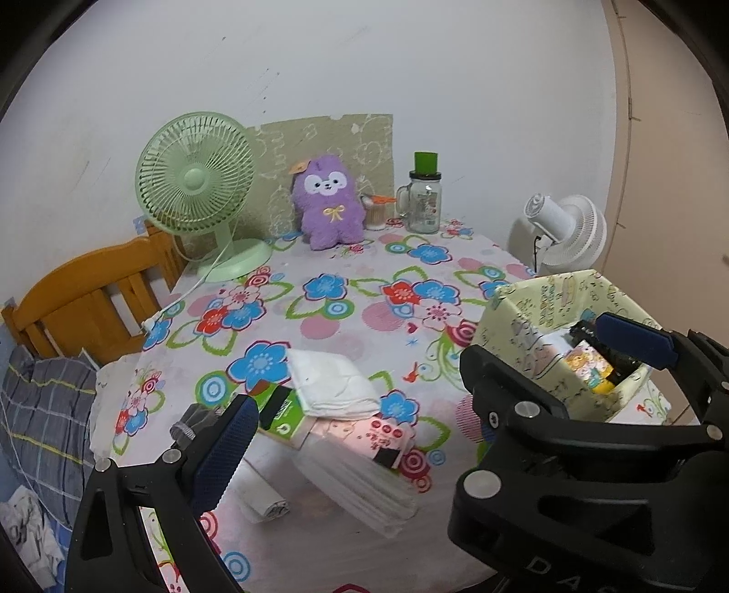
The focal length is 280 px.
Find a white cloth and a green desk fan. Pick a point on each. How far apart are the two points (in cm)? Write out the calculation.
White cloth: at (330, 387), depth ≈ 23.6 cm
Green desk fan: at (196, 171), depth ≈ 32.5 cm
Gap across the image ≈ 36.4 cm
Depth gap = 32.5 - 23.6 = 8.9 cm
Distance = √(gap across the image² + depth gap²) = √(36.4² + 8.9²) = 37.5 cm
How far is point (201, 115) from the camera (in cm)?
28.8
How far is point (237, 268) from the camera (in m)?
0.497
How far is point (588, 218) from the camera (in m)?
0.599
